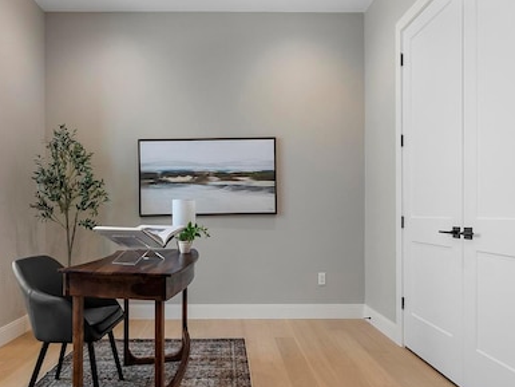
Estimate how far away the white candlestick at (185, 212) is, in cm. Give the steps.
Edge pixels: (180, 199), (180, 228)
Physical span ≈ 17.6 cm
Apparent span = 228 - 199 = 29 px
Focal length ≈ 470 px
Distance = focal length · physical span / apparent span = 470 · 17.6 / 29 = 285.2 cm
